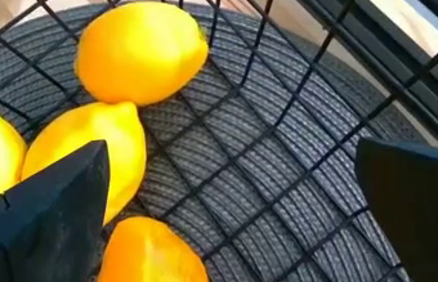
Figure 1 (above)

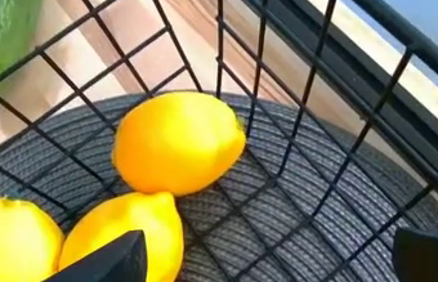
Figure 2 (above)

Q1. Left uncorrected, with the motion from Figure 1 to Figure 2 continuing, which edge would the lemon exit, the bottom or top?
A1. Bottom

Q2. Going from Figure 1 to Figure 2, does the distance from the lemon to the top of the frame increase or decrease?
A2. Increase

